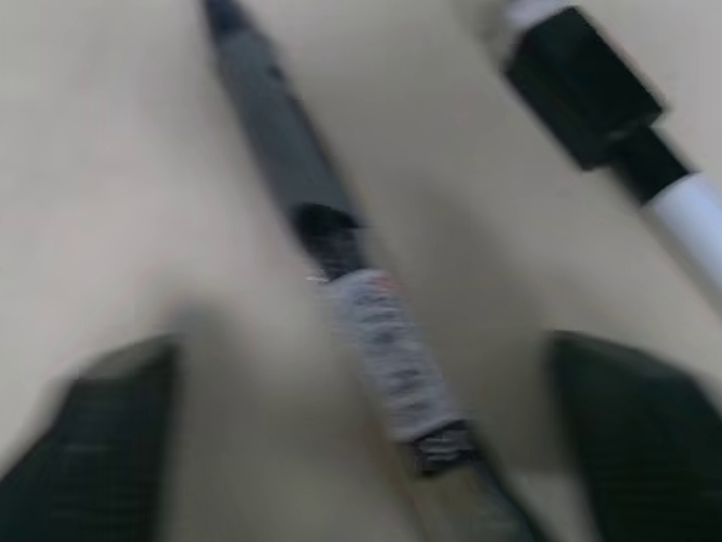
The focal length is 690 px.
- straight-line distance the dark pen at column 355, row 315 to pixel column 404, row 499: 28 mm
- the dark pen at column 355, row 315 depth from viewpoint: 101 mm
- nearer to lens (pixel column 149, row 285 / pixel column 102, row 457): pixel column 102, row 457
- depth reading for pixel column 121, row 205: 115 mm
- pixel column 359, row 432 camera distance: 103 mm
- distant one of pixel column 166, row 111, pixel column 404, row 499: pixel column 166, row 111
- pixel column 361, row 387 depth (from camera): 106 mm
